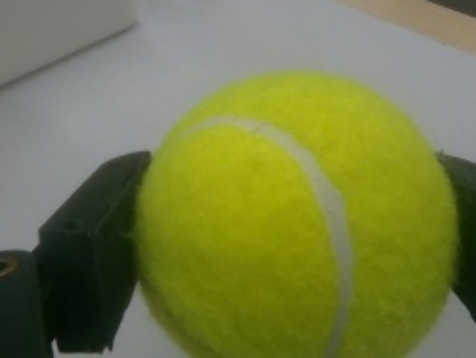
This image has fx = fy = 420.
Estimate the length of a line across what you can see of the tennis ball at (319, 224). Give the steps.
Real span ~ 6.1 cm
Edge pixels: (136, 224), (455, 224)
Apparent span = 455 - 136 = 319 px
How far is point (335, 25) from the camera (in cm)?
34.4
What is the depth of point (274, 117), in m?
0.074
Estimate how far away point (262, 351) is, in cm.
6.8
